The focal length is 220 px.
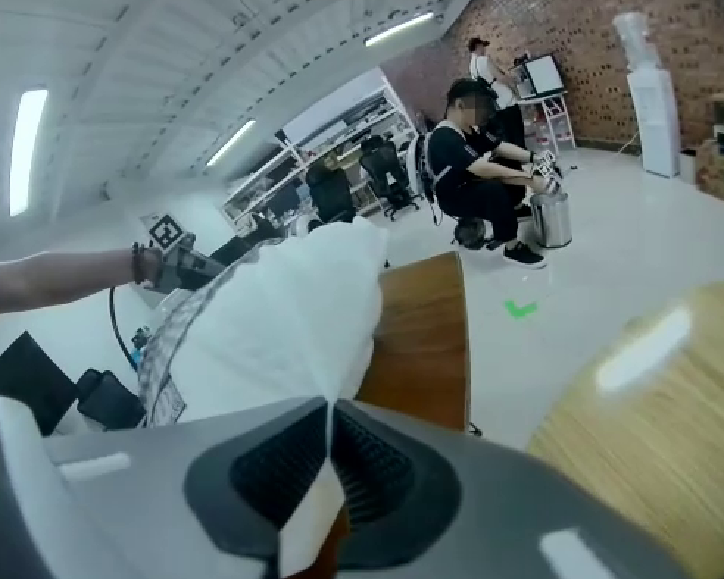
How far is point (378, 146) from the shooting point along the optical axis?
245.9 cm

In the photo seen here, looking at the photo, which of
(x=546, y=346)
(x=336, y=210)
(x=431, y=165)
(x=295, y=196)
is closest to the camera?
(x=546, y=346)

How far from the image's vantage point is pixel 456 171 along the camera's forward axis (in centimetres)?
111.3

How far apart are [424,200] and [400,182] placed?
409 millimetres

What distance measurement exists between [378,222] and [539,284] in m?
2.382

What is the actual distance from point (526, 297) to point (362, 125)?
3.296 meters

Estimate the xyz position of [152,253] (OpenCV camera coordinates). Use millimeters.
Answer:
(-374, -65, 310)

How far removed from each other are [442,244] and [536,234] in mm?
774

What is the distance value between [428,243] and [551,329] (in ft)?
4.333

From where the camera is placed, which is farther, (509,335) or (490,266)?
(490,266)

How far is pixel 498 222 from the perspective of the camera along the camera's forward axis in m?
1.131

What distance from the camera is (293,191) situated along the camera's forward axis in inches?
124.37

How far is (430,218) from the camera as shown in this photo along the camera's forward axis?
7.821ft

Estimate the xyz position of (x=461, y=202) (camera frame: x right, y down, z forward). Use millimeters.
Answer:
(593, -514, 1253)

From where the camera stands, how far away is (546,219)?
43.07 inches

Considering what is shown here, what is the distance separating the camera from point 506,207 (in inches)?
41.55

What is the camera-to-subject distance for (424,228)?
2.276 meters

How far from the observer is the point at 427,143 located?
1207 millimetres

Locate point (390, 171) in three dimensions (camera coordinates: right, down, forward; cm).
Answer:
(36.6, -144.4, 259.4)

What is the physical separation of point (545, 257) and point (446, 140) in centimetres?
87.5

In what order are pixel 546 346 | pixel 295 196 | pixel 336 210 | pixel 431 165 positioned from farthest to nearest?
1. pixel 295 196
2. pixel 336 210
3. pixel 431 165
4. pixel 546 346

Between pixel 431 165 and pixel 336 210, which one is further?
pixel 336 210
